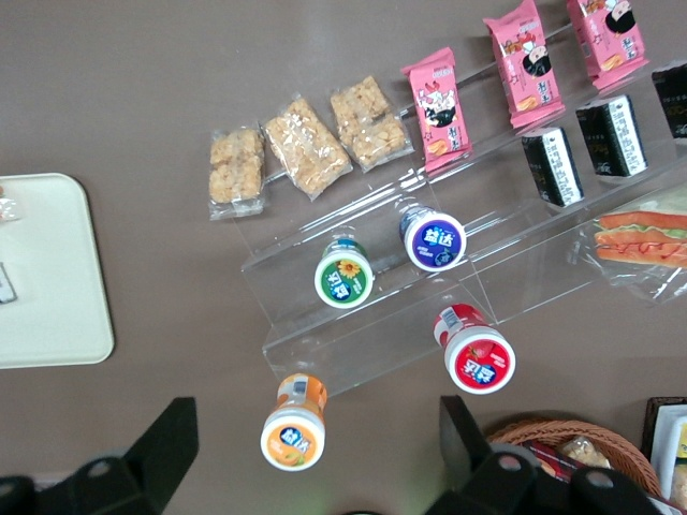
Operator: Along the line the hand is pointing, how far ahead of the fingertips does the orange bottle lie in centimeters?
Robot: approx. 18.0 cm
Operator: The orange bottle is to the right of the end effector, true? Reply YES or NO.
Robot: NO
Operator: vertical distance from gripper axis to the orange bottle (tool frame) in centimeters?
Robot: down by 11.0 cm
